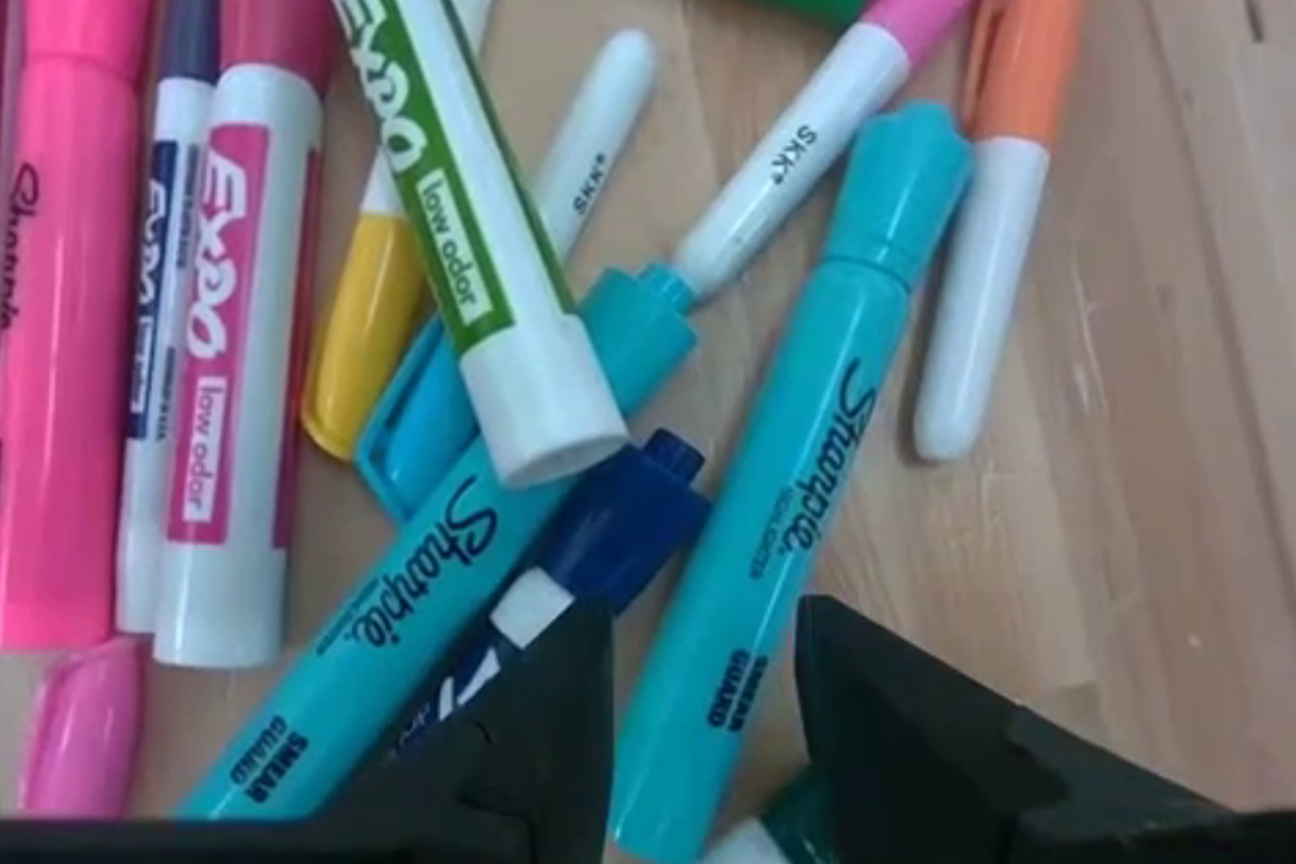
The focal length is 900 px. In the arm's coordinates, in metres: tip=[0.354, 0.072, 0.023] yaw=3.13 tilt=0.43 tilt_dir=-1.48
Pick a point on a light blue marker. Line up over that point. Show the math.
Light blue marker: at (796, 496)
Going straight down, the gripper lands at: (700, 612)
Error right in the image ≈ 0.015 m
Error up in the image ≈ 0.016 m
Image right, in the arm's axes = (cos(yaw), sin(yaw)) = (cos(3.13), sin(3.13)) = (-1.000, 0.012)
Image up, in the arm's axes = (-sin(yaw), cos(yaw)) = (-0.012, -1.000)
Move = error right × image right + error up × image up = 0.015 × (-1.000, 0.012) + 0.016 × (-0.012, -1.000) = (-0.015, -0.016) m
New position = tip + move = (0.354, 0.072) + (-0.015, -0.016) = (0.339, 0.056) m
Distance to move = √((-0.015)² + (-0.016)²) = 0.022 m
Already lined up (within 0.02 m)? 0.022 ≥ 0.02, so no
